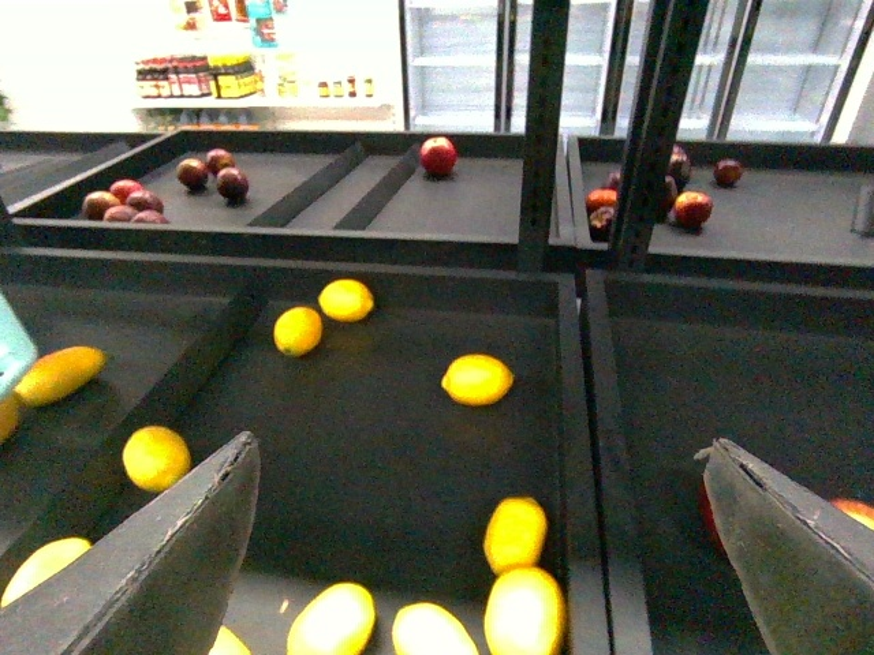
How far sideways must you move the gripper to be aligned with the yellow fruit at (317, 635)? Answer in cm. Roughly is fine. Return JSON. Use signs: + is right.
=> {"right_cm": -11}
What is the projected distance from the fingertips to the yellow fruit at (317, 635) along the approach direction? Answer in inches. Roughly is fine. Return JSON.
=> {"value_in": 7}
